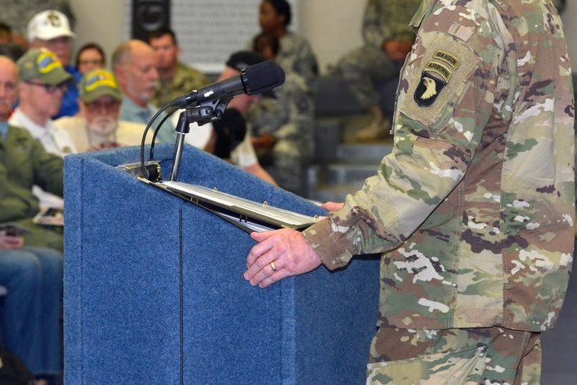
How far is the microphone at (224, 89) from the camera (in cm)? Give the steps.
Edge pixels: (180, 108), (282, 68)
True span parallel to the image plane ≈ 18.3 cm
Span in pixels = √((282 − 180)² + (108 − 68)²) = 110 px
Focal length ≈ 1990 px
Depth = focal length × true span / span in pixels = 1990 × 18.3 / 110 = 331.1 cm
